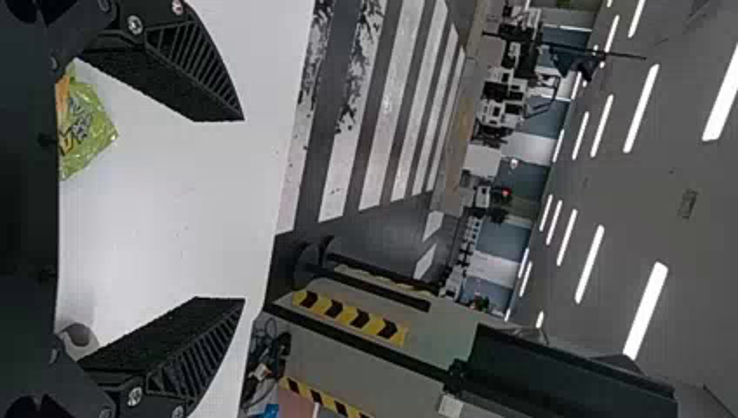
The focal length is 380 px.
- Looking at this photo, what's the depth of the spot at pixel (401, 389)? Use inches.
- 92.2 inches
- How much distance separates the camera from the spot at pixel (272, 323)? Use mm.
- 2426 millimeters
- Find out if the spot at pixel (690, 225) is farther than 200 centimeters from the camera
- yep
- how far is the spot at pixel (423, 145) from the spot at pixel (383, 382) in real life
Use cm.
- 329.4 centimeters
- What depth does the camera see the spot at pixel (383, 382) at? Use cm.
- 237.7 centimeters
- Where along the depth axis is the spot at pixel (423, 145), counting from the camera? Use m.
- 4.988 meters
